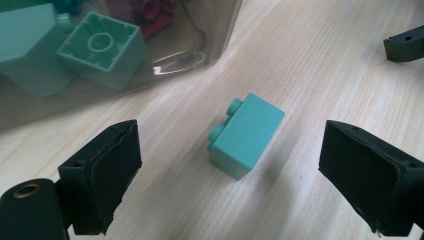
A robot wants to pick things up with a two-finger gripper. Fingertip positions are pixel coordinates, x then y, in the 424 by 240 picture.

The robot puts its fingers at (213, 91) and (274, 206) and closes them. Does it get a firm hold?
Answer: Yes

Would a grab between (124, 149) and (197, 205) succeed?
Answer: No

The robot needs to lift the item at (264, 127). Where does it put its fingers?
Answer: [[202, 119], [276, 167]]

